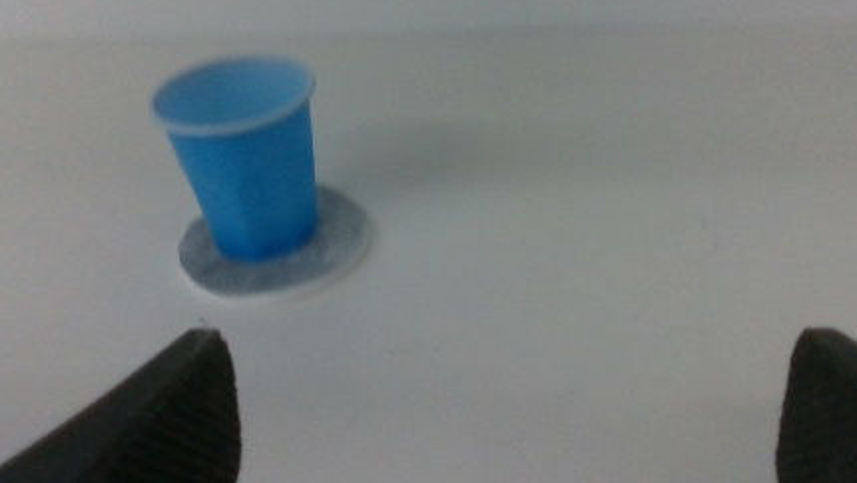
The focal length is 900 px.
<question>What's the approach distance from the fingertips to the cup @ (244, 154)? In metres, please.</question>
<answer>0.250</answer>
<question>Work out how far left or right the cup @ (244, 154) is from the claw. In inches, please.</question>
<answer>left 3.8</answer>
